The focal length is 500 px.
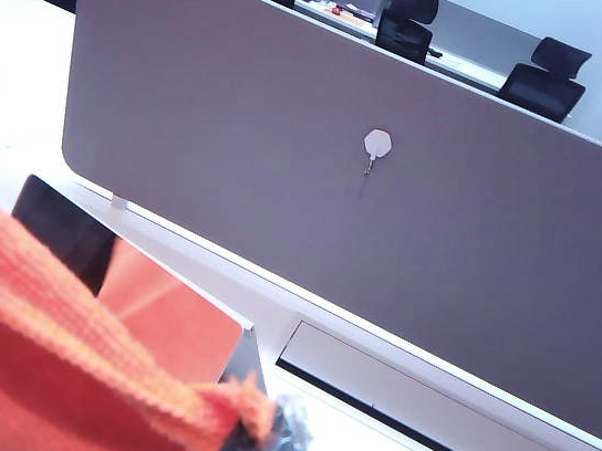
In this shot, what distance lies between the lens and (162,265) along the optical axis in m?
0.32

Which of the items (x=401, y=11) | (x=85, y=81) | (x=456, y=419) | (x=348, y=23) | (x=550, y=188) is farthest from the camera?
(x=348, y=23)

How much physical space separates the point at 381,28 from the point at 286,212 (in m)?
2.25

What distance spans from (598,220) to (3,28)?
1276 mm

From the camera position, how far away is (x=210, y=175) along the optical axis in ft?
2.15

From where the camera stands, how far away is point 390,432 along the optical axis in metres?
0.55

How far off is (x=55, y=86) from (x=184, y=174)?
50.8 cm

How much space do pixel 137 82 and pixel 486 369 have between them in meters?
0.57

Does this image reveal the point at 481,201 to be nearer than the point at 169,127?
Yes

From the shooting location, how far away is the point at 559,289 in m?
0.56

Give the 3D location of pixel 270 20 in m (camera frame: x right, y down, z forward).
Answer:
(-0.033, -0.223, 0.547)

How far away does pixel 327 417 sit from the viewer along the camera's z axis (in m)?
0.54

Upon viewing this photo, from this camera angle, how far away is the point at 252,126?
1.988 feet

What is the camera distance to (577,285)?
1.802ft

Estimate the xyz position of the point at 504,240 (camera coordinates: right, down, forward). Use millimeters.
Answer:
(226, 17, 557)

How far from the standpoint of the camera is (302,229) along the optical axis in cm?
64.0

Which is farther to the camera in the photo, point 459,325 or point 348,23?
point 348,23
